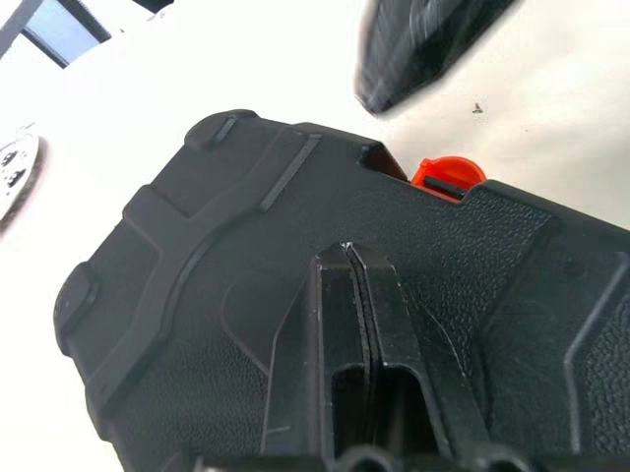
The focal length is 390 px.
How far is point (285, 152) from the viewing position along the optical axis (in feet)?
0.490

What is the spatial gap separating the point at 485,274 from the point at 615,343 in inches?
1.17

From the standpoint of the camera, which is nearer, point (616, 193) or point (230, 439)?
point (230, 439)

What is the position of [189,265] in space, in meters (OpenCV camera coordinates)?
(-0.047, 0.010, 0.143)

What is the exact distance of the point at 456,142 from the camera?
180mm

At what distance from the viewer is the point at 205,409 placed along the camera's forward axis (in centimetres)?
11.5

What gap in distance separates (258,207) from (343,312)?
0.084 m

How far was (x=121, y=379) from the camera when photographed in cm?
13.2

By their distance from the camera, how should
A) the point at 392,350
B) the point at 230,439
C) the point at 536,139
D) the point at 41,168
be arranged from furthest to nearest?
1. the point at 41,168
2. the point at 536,139
3. the point at 230,439
4. the point at 392,350

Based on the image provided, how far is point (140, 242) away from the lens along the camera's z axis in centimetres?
16.5

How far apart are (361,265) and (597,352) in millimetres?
54

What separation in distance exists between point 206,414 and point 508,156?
0.154 metres

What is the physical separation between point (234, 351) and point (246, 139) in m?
0.091

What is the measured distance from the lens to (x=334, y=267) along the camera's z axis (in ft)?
0.256

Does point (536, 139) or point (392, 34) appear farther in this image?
point (536, 139)

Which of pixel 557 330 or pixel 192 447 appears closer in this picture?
pixel 557 330

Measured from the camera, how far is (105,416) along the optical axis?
0.131 m

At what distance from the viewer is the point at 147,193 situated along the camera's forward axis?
178mm

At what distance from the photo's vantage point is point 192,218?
0.509ft

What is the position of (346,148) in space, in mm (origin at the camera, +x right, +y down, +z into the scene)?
(11, -32, 138)

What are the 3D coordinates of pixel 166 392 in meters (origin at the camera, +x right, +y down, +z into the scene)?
(-0.048, 0.051, 0.124)

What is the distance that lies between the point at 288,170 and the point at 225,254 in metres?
0.038

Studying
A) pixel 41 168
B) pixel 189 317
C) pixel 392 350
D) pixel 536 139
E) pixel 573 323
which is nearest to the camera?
pixel 392 350
